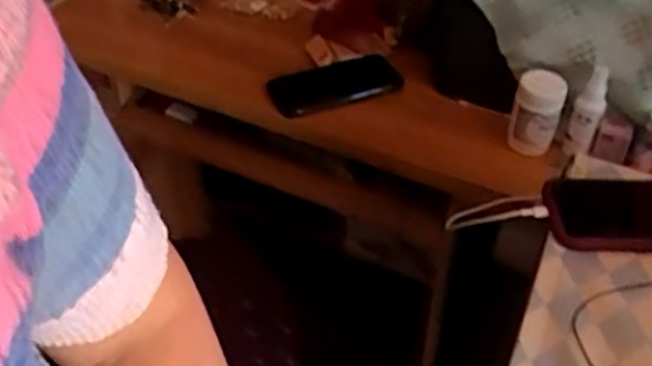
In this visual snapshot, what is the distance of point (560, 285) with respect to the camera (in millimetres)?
598

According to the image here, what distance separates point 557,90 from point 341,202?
1.190 ft

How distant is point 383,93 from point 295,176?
199 millimetres

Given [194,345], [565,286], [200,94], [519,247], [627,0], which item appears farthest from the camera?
[200,94]

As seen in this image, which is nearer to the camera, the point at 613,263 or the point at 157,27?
the point at 613,263

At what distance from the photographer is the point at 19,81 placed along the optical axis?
250 mm

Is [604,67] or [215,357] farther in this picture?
[604,67]

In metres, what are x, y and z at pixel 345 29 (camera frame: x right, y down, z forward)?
(0.030, -0.238, 1.159)

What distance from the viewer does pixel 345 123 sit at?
0.956 meters

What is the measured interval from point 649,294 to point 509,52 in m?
0.423

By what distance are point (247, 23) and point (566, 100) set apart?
1.650 feet

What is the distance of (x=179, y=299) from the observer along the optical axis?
1.300 feet

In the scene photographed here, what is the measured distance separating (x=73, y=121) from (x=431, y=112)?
0.790 meters

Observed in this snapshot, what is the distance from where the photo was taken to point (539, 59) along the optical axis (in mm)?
909

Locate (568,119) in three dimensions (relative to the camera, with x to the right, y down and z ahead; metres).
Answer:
(0.301, -0.079, 0.919)

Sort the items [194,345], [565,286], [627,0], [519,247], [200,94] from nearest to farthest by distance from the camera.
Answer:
[194,345] < [565,286] < [627,0] < [519,247] < [200,94]

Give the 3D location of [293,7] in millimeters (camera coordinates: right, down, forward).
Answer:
(-53, -287, 1224)

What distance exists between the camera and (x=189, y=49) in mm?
1081

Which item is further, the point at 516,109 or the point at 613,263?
the point at 516,109

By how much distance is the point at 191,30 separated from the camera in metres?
1.123

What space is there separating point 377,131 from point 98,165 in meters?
0.673

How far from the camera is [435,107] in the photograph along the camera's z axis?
1031 millimetres

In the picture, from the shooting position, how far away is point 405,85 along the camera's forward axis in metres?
1.064
